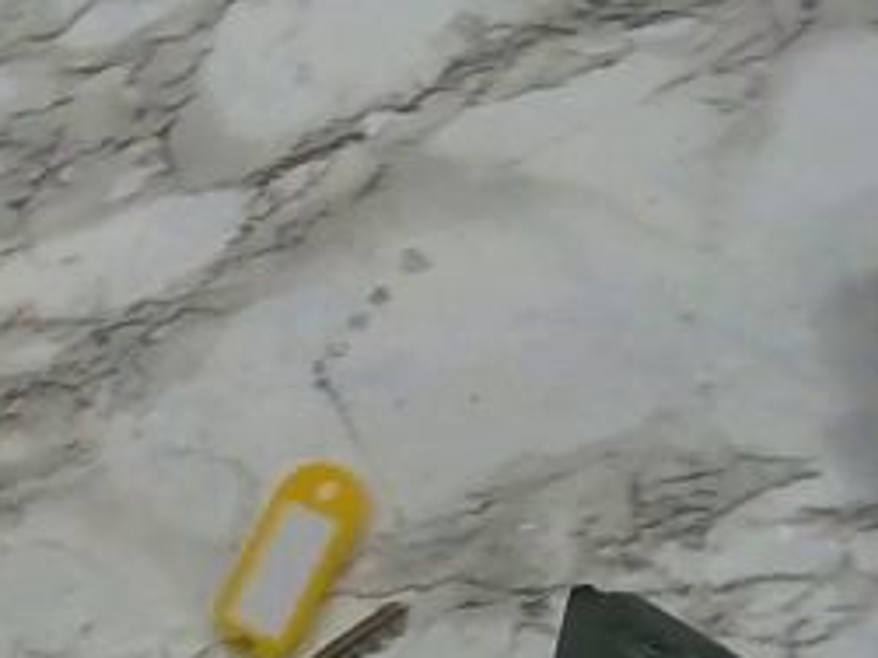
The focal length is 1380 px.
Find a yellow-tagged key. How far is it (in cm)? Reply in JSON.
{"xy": [299, 547], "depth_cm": 31.4}
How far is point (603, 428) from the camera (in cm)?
30.9
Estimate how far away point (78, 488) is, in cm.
33.4
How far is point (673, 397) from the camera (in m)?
0.307
